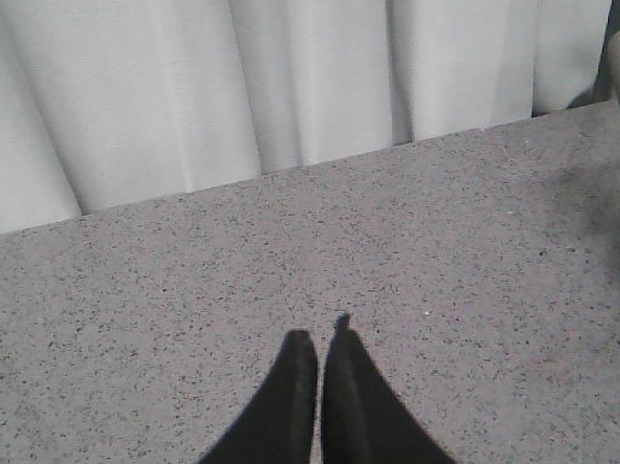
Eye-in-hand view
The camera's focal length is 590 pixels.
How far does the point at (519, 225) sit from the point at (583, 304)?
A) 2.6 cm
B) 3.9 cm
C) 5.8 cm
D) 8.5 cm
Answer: D
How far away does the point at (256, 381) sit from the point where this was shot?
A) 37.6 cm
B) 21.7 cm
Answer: A
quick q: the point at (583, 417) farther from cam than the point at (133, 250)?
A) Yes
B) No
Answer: B
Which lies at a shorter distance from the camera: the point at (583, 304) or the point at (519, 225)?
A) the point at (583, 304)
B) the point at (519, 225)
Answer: A
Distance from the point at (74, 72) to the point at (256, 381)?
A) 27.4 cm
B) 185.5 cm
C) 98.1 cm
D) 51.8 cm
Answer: A
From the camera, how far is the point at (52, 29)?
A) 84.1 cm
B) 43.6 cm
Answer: B
